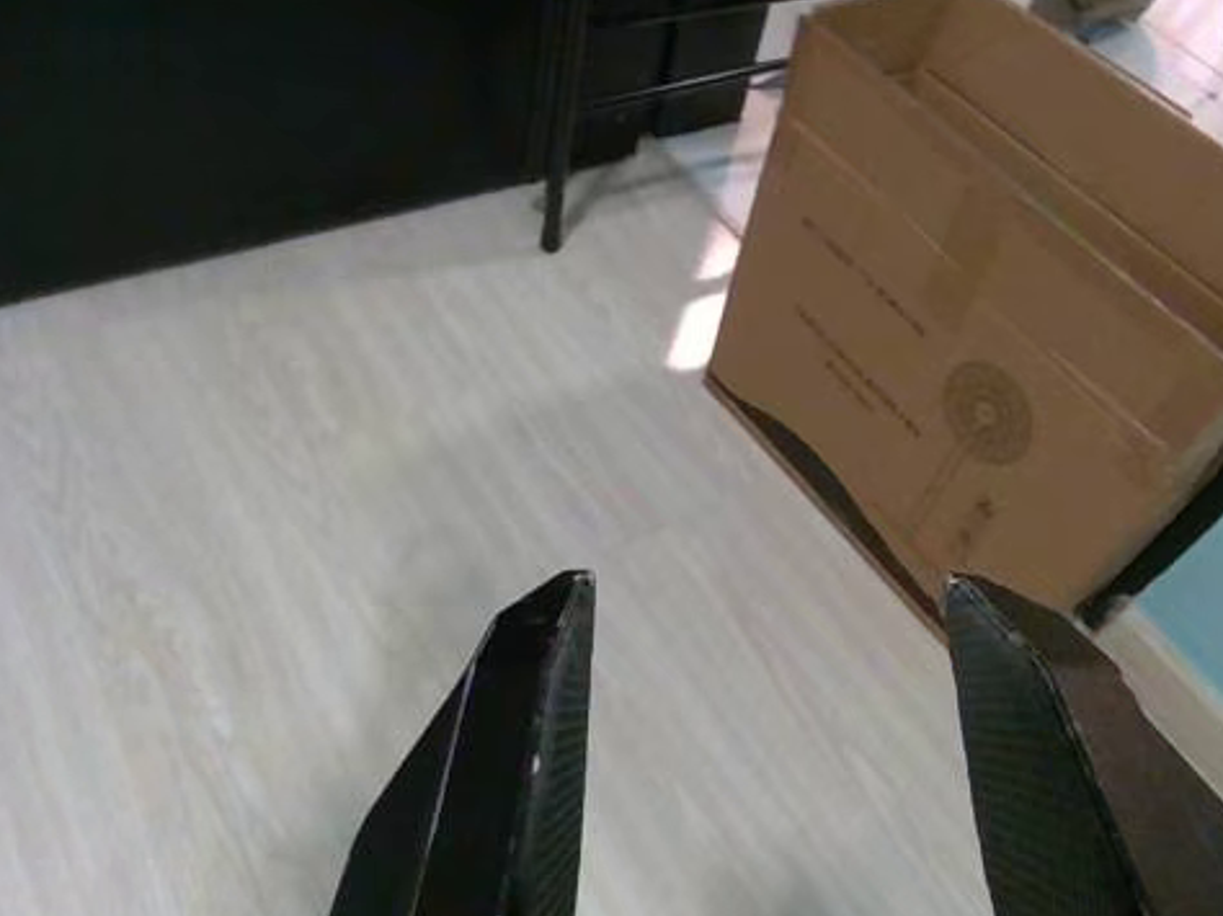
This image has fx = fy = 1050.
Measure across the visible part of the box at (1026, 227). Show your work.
Actual span ≈ 39.2 cm
Endpoints: (814, 452), (1151, 96)
Span in pixels = √((1151 - 814)² + (452 - 96)²) = 490 px
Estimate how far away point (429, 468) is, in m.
0.960
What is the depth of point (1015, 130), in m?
0.861
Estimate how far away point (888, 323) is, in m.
0.833
